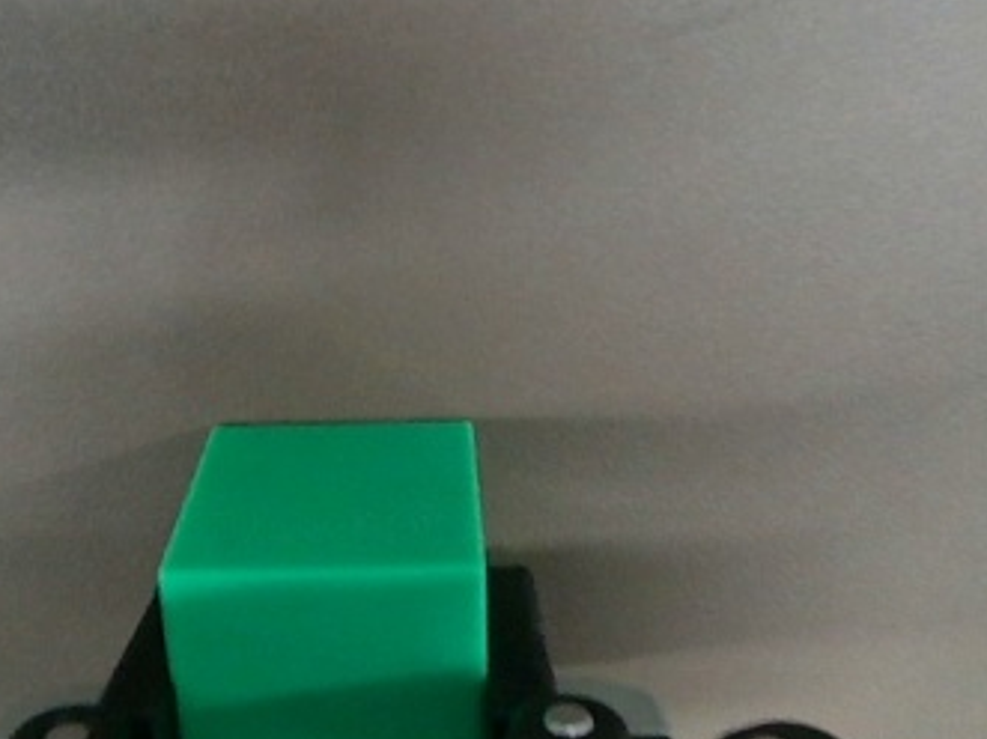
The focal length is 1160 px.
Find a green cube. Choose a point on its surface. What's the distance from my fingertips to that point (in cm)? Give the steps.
Where the fingertips would meet: pixel (345, 630), depth ≈ 16.4 cm
Green cube: pixel (326, 564), depth ≈ 12.3 cm
Forward = object depth − fingertip depth = 12.3 − 16.4 = -4.1 cm
Right of the fingertips ≈ 0.1 cm
Down from the fingertips ≈ -2.2 cm
Distance = √(forward² + right² + down²) = √((-4.1)² + 0.1² + (-2.2)²) = 4.7 cm
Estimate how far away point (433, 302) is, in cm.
14.3
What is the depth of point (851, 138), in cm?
13.7
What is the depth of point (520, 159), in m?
0.138
